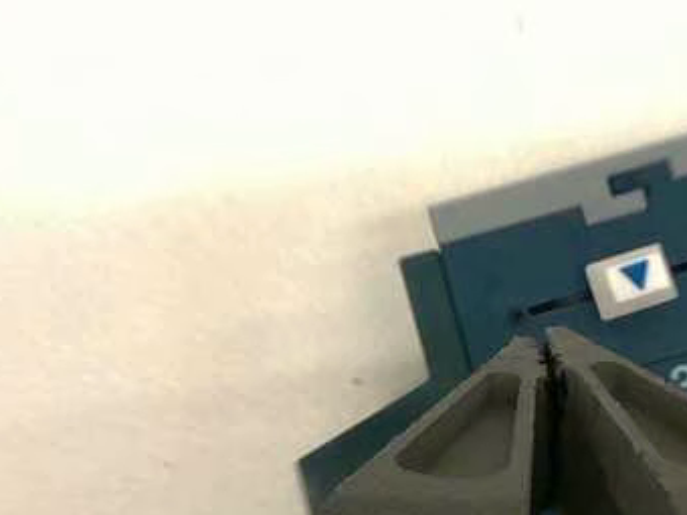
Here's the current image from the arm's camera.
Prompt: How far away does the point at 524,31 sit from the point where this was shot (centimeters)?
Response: 31.3

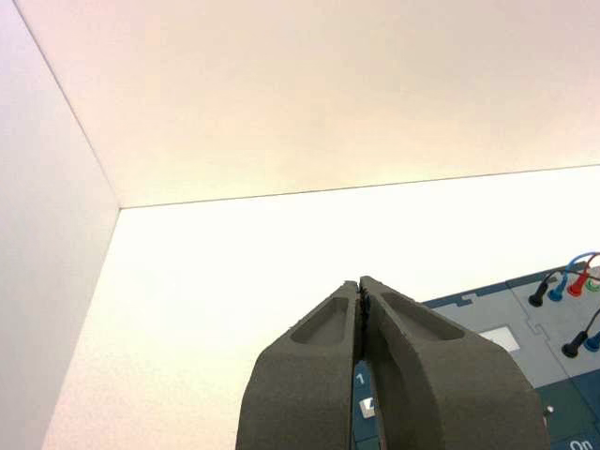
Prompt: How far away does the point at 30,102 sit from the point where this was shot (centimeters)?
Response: 42.9

